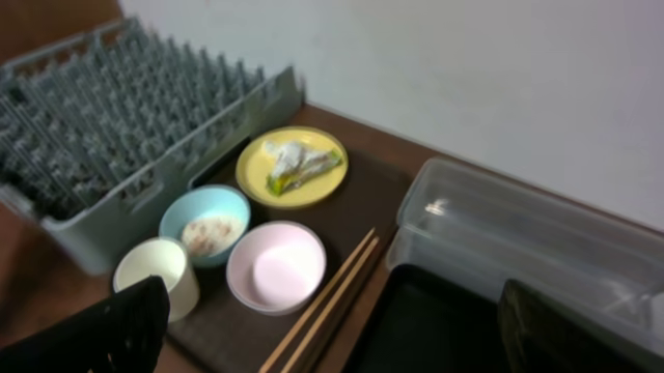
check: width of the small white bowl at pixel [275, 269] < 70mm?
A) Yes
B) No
B) No
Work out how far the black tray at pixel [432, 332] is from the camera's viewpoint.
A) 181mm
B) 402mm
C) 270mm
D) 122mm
B) 402mm
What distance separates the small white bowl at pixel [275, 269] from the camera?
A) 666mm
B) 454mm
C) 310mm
B) 454mm
